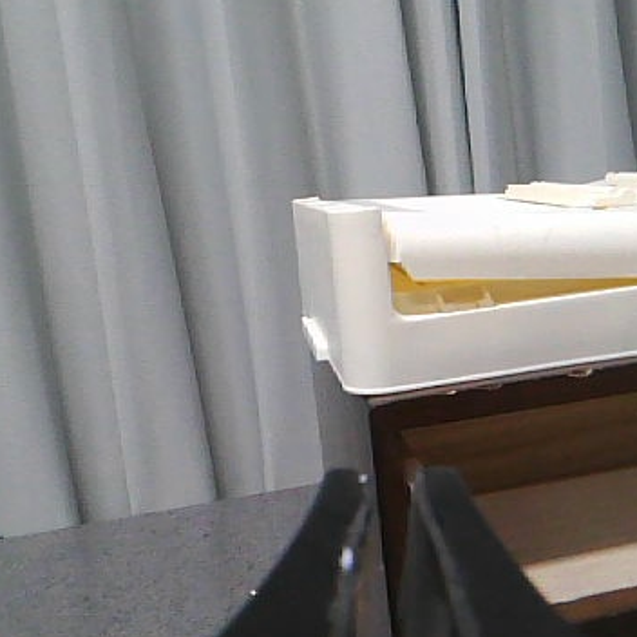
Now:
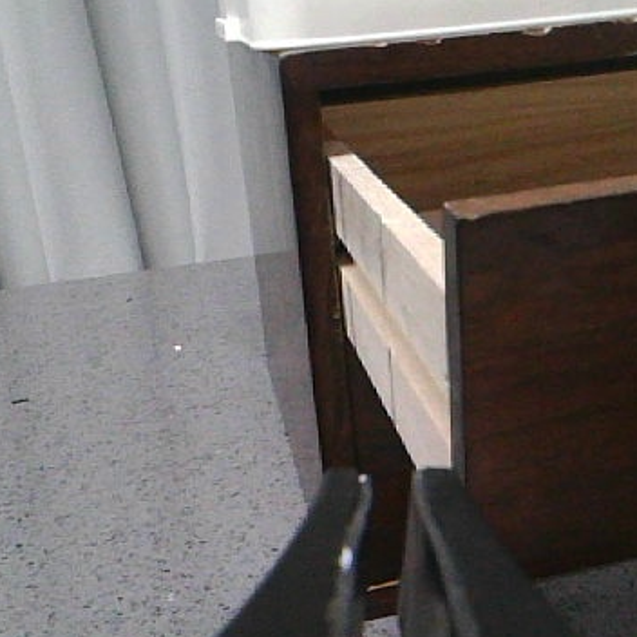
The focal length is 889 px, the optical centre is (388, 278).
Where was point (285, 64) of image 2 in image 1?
[373, 412]
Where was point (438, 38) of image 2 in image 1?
[499, 383]
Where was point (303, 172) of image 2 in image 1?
[388, 499]
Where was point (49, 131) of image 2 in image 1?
[139, 375]
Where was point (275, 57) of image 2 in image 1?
[366, 402]
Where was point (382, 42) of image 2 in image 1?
[452, 389]
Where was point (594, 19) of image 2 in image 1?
[628, 356]
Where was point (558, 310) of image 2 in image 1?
out of view
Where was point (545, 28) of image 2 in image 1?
[587, 370]
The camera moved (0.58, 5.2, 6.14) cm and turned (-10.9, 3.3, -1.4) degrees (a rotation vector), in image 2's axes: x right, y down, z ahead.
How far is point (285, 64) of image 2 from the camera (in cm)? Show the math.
In image 1: (373, 412)
Lens distortion: small
With the camera's turn undone = (373, 412) rotated by (10.9, -3.3, 1.4) degrees = (321, 241)
Parallax in y = 241 - 64 = 177 px
Pixels from centre = 241 - 278 = -37 px
Depth = (focal length * move down - pixels from centre * move ahead) / parallax = (889 * 5.2 - (-37) * 6.14) / 177 = (4622.8 - (-227.18)) / 177 = 4849.98 / 177 = 27.4 cm
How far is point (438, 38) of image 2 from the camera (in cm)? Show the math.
In image 1: (499, 383)
Lens distortion: small
With the camera's turn undone = (499, 383) rotated by (10.9, -3.3, 1.4) degrees = (446, 215)
Parallax in y = 215 - 38 = 177 px
Pixels from centre = 215 - 278 = -63 px
Depth = (focal length * move down - pixels from centre * move ahead) / parallax = (889 * 5.2 - (-63) * 6.14) / 177 = (4622.8 - (-386.82)) / 177 = 5009.62 / 177 = 28.3 cm
